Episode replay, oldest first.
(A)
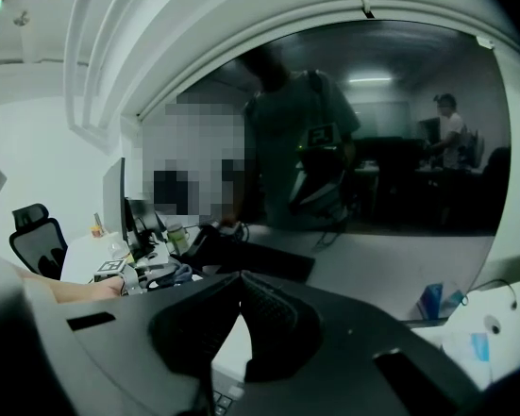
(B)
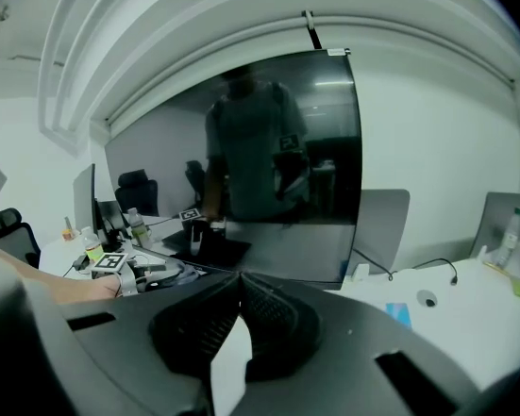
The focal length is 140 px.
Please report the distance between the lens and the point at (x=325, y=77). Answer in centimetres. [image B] About 13.1 cm from the camera.
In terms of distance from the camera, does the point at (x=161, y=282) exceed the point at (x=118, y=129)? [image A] no
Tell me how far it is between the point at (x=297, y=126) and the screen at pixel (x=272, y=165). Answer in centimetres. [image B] Approximately 5.9 cm.
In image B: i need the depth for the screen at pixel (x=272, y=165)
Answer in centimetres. The screen at pixel (x=272, y=165) sits about 18.4 cm away.
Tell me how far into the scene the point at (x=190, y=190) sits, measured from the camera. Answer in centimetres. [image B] 22.7 cm or so.
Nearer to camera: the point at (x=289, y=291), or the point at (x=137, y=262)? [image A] It's the point at (x=289, y=291).
